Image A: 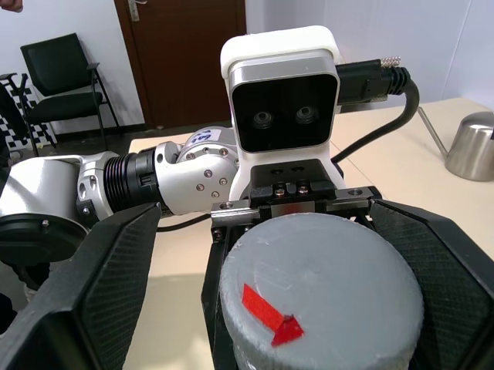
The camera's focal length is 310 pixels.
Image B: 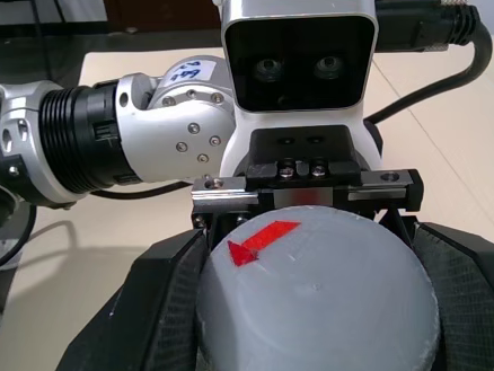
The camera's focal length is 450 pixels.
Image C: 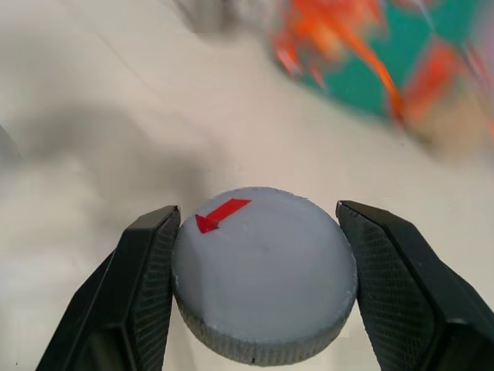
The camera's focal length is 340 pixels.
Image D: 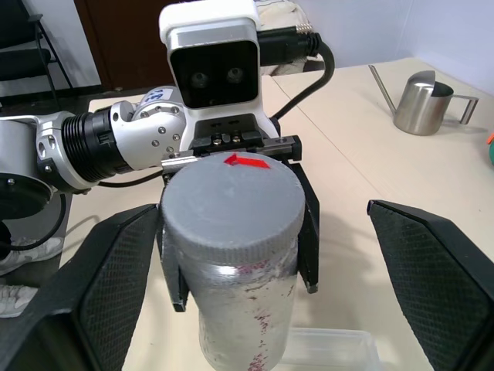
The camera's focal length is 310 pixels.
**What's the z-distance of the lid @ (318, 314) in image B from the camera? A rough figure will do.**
~78 millimetres

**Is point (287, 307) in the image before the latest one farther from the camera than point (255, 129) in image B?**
No

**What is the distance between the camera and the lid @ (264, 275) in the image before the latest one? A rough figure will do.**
~81 millimetres

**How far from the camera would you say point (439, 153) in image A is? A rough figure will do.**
~563 millimetres

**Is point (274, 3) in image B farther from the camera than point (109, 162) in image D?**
No

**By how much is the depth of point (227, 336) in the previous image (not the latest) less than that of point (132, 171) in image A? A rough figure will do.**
150 millimetres

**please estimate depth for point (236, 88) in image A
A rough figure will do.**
~116 millimetres

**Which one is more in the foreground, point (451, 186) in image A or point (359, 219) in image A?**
Point (359, 219) in image A

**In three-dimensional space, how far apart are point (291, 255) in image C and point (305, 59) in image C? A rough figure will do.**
~467 millimetres

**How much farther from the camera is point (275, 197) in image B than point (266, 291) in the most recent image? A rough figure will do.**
48 millimetres

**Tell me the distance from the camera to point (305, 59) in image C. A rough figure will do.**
~500 millimetres

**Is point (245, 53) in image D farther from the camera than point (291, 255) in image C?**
Yes

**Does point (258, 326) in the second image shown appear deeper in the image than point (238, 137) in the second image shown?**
No

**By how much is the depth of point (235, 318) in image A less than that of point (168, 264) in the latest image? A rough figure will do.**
43 millimetres

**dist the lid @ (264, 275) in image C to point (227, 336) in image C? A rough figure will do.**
~16 millimetres

